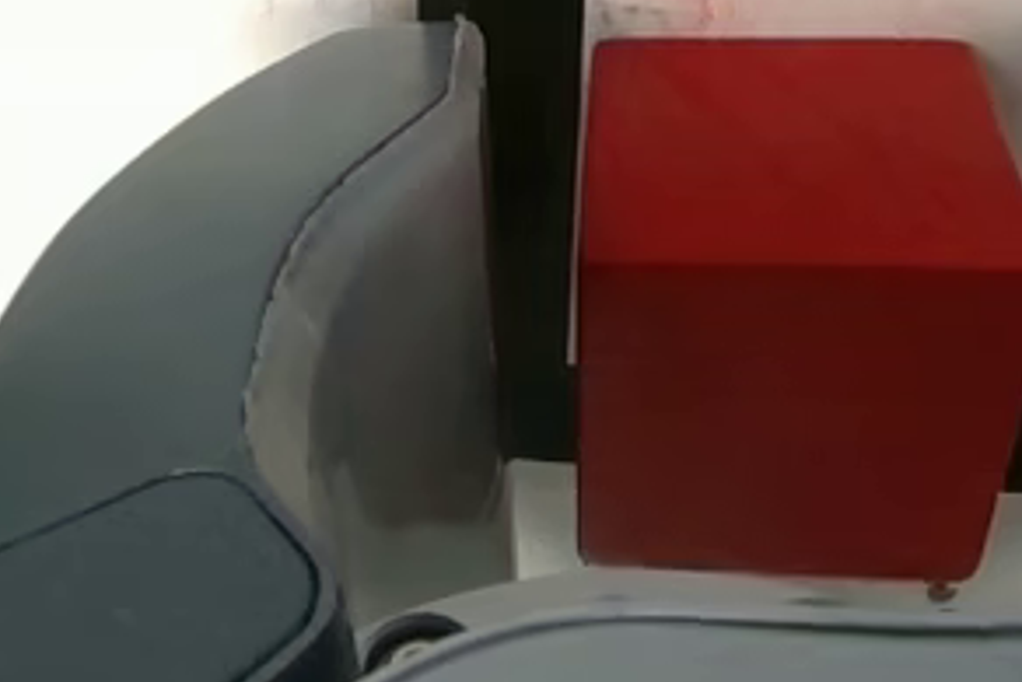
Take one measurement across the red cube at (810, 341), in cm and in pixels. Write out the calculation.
Physical size ≈ 5.4 cm
Edges: (808, 570), (814, 42)
Apparent size = sqrt((814 - 808)^2 + (570 - 42)^2) = 528 px
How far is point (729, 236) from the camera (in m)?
0.120
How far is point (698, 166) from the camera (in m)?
0.128
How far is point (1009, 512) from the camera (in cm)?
18.4
